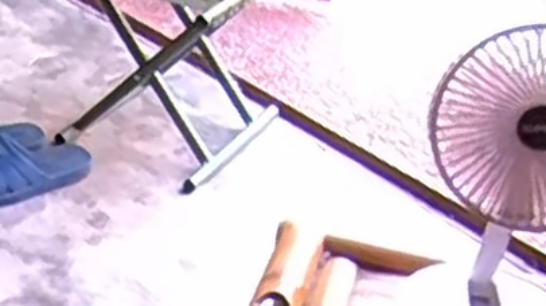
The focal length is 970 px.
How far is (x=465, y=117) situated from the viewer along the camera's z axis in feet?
2.59

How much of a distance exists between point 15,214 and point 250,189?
373mm

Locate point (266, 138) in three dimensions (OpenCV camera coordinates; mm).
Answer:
(-11, -24, 1659)

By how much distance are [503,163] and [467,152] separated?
29 mm

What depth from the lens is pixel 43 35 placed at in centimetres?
197.6

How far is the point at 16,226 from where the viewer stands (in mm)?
1395

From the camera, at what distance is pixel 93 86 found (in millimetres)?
1792

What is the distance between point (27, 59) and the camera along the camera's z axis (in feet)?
6.16

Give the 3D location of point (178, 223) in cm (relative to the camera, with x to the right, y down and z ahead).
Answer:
(-14.1, 10.5, 144.2)

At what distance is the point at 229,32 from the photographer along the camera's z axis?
2.10 m

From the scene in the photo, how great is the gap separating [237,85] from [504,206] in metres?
0.99

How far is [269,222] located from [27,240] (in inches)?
14.32

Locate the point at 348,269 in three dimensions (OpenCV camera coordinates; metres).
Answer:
(0.074, 0.116, 0.987)

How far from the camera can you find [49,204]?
1.44 m

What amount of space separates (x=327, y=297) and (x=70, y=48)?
1.13 metres

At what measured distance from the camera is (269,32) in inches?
83.74

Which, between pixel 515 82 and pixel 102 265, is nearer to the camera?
pixel 515 82

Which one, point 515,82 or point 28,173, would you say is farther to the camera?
point 28,173

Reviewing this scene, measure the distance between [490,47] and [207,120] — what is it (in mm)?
1004

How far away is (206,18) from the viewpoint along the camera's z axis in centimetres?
141.7
